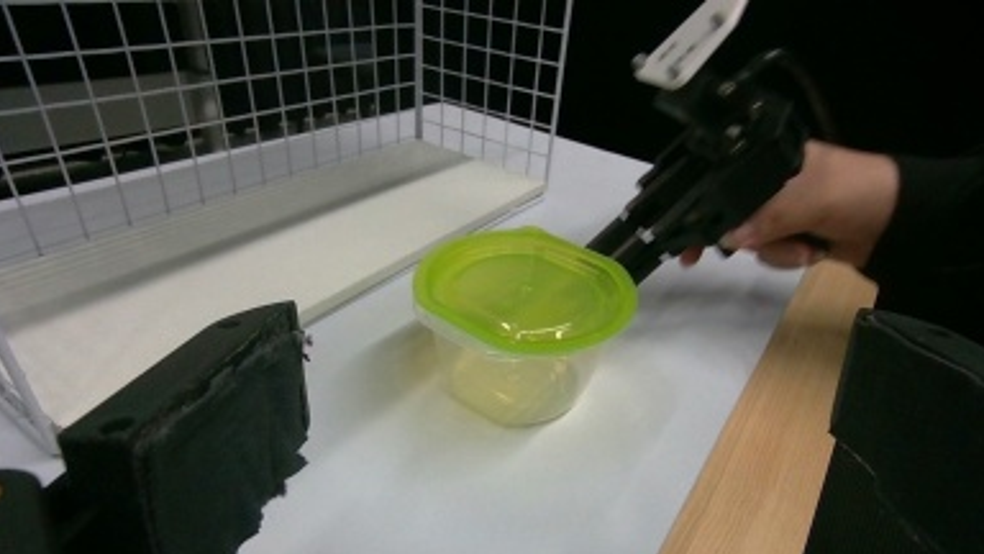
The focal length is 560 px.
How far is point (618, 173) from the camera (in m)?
0.60
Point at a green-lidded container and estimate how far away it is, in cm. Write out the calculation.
Pixel: (526, 301)
Endpoints: (428, 257), (593, 369)
Apparent size = sqrt((593 - 428)^2 + (369 - 257)^2) = 199 px
True size ≈ 9.6 cm
Depth = focal length * true size / apparent size = 560 * 9.6 / 199 = 27.0 cm
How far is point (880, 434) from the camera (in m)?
0.08
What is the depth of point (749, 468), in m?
0.29
